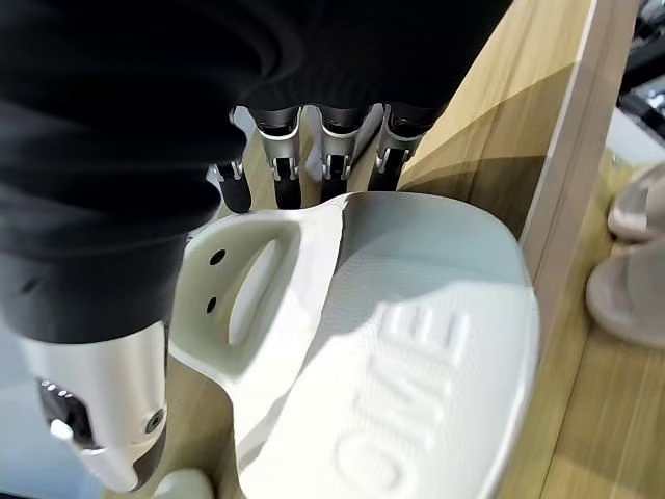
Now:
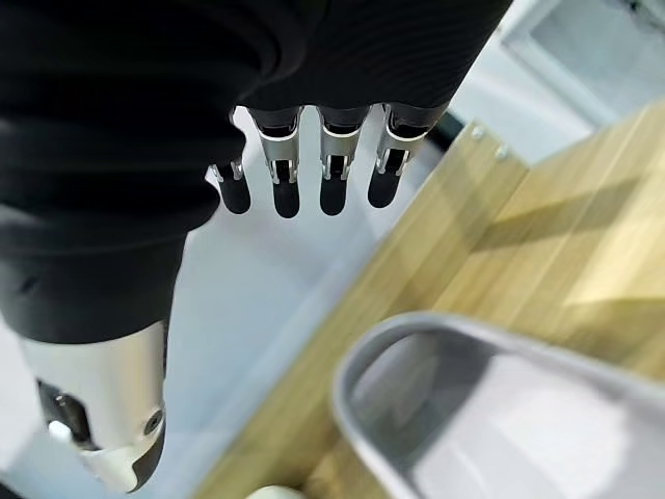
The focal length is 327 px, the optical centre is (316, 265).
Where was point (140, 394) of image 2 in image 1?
on the gripper
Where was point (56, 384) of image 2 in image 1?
on the gripper
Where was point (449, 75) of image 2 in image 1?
on the gripper
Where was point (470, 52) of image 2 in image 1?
on the gripper
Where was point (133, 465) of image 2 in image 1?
on the gripper
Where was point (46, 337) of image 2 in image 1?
on the gripper
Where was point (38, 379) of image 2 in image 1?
on the gripper
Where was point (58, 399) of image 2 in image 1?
on the gripper
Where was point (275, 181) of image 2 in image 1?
on the gripper
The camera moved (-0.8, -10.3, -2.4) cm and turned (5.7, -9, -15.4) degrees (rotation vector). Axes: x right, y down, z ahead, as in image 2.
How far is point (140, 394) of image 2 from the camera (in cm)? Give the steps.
In image 1: it moves with the camera, so can't triangulate
Estimated depth ≈ 7.0 cm
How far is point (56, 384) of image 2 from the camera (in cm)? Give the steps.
In image 1: it moves with the camera, so can't triangulate
Estimated depth ≈ 6.1 cm
